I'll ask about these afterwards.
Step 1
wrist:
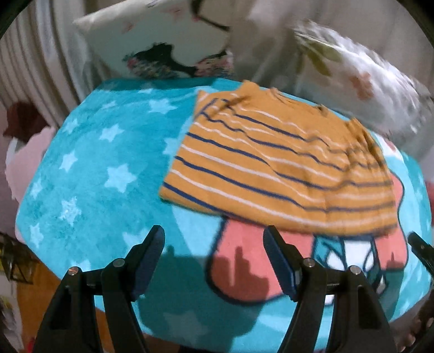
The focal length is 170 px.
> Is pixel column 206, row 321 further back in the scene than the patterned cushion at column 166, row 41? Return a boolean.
false
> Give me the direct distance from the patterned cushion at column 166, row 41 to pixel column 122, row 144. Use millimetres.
218 mm
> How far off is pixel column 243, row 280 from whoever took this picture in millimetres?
172 mm
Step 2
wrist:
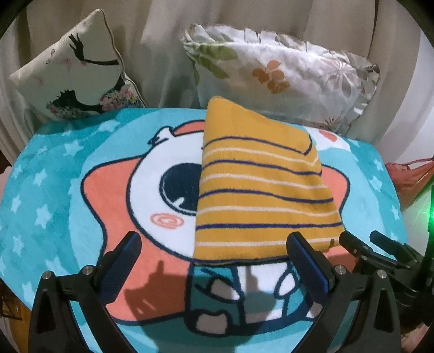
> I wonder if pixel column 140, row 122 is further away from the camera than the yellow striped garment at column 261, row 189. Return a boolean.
true
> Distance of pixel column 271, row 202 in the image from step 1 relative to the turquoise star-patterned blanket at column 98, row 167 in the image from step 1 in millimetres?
276 mm
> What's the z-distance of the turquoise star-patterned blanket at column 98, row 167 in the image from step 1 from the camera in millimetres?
245 mm
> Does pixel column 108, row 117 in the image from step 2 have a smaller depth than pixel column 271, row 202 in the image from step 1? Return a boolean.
false
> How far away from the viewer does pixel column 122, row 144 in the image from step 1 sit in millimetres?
269 mm
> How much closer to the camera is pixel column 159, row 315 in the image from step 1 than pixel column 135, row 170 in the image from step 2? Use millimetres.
125 mm
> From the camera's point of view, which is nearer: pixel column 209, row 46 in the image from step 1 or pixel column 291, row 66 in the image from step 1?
pixel column 209, row 46 in the image from step 1
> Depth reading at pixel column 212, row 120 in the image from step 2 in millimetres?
274 mm
